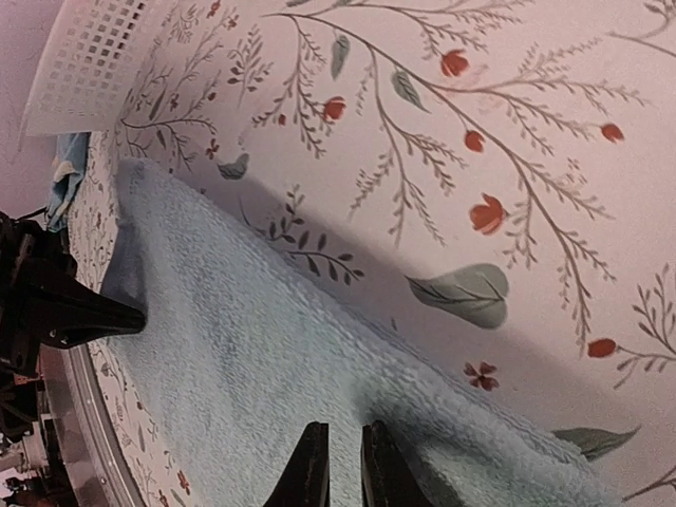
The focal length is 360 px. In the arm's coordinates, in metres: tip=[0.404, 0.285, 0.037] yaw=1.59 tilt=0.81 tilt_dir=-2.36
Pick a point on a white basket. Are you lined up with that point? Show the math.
White basket: pixel (99, 42)
Spot straight below the gripper: (384, 411)
Offset right in the image ~ -0.239 m
Offset up in the image ~ 0.258 m
Image right, in the arm's axes = (cos(yaw), sin(yaw)) = (cos(1.59), sin(1.59)) = (-0.019, 1.000)
Image up, in the arm's axes = (-sin(yaw), cos(yaw)) = (-1.000, -0.019)
Move = offset right * image right + offset up * image up = -0.239 * (-0.019, 1.000) + 0.258 * (-1.000, -0.019) = (-0.253, -0.244) m
Goal = tip + move = (0.404, 0.285) + (-0.253, -0.244) = (0.151, 0.041) m
Distance to move = sqrt((-0.253)**2 + (-0.244)**2) = 0.351 m
Lined up (within 0.02 m)? 0.351 >= 0.02, so no
